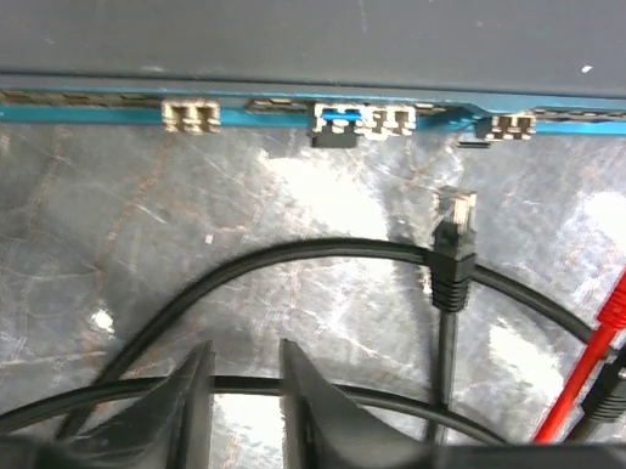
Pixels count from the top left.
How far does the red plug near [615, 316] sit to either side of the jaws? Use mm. 115 to the right
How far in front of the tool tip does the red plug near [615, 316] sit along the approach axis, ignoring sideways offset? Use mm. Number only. 7
